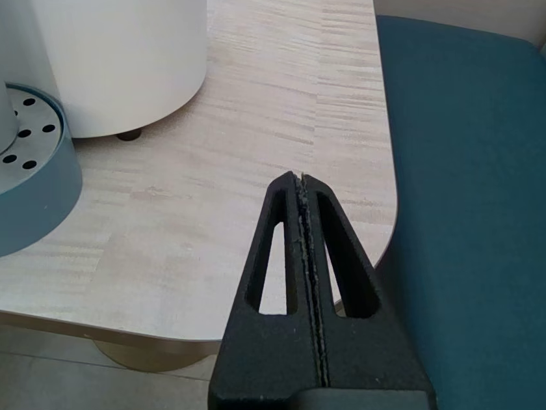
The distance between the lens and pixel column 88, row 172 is 304 mm.
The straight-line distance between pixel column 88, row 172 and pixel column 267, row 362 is 272 mm.
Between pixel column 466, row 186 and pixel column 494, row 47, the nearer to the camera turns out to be pixel column 466, row 186.
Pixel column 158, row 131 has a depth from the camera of 339 mm.
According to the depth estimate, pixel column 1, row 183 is 230 mm from the camera.
